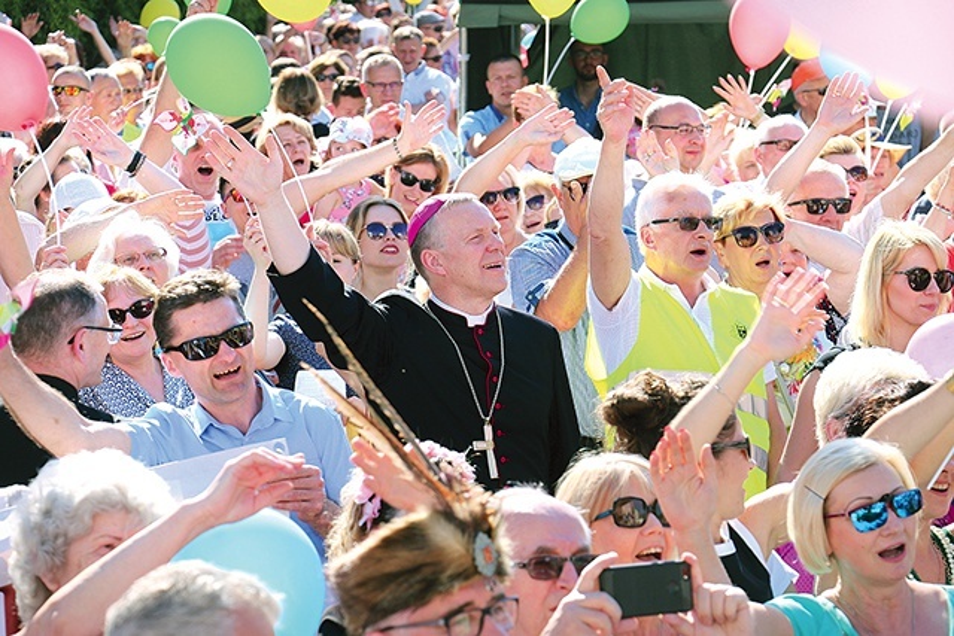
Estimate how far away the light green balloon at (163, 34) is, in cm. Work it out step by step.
Edges: (176, 18), (157, 56)
Physical size: about 25.6 cm
Size in the image = sqrt((176 - 157)^2 + (56 - 18)^2) = 42 px
Focal length: about 3240 px
Depth = focal length * physical size / size in the image = 3240 * 25.6 / 42 = 1974.9 cm
